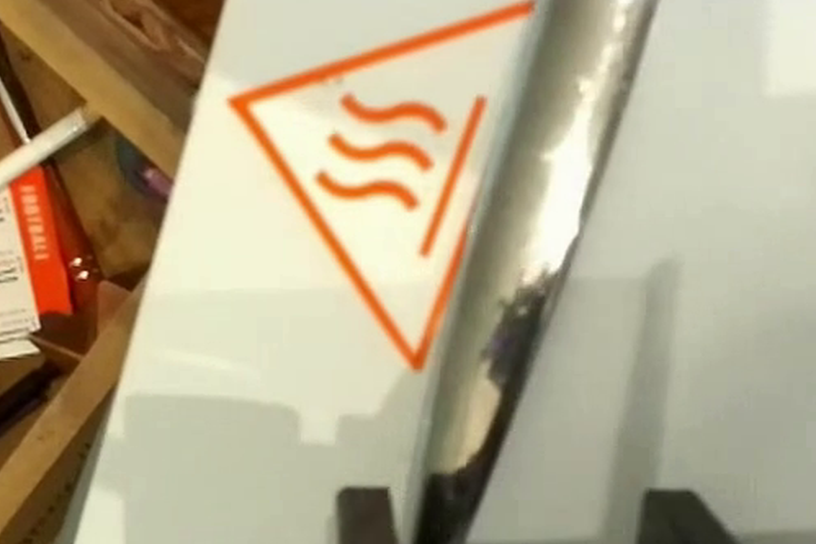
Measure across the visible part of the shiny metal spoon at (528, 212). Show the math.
Actual span ≈ 1.4 cm
Endpoints: (482, 199), (581, 227)
Apparent span = sqrt((581 - 482)^2 + (227 - 199)^2) = 103 px
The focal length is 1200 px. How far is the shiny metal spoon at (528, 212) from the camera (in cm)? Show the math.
Distance from the camera = focal length * actual span / apparent span = 1200 * 1.4 / 103 = 16.3 cm
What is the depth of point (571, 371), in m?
0.18
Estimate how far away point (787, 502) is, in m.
0.17
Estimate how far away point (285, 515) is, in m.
0.20
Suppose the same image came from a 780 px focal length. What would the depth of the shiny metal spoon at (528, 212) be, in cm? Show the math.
Distance from the camera = focal length * actual span / apparent span = 780 * 1.4 / 103 = 10.6 cm
